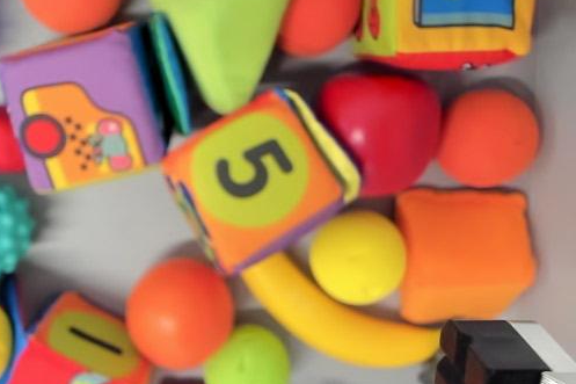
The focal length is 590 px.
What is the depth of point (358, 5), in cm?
33.3
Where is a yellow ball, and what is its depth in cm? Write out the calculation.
Pixel: (358, 256)
Endpoints: (315, 279), (401, 236)
Span in the image = √((401 - 315)² + (279 - 236)²) = 96 px
Physical span ≈ 6.1 cm
Distance = focal length × physical span / span in the image = 590 × 6.1 / 96 = 37.5 cm
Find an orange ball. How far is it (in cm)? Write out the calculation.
Pixel: (180, 312)
Endpoints: (142, 275), (217, 350)
Span in the image = √((217 - 142)² + (350 - 275)²) = 106 px
Physical span ≈ 6.8 cm
Distance = focal length × physical span / span in the image = 590 × 6.8 / 106 = 37.8 cm
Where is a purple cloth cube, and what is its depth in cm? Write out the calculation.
Pixel: (78, 106)
Endpoints: (13, 128), (154, 91)
Span in the image = √((154 - 13)² + (128 - 91)²) = 146 px
Physical span ≈ 7.9 cm
Distance = focal length × physical span / span in the image = 590 × 7.9 / 146 = 31.9 cm
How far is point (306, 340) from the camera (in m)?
0.41
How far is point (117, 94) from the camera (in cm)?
31.1
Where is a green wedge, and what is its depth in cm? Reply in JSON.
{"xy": [223, 7], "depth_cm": 29.2}
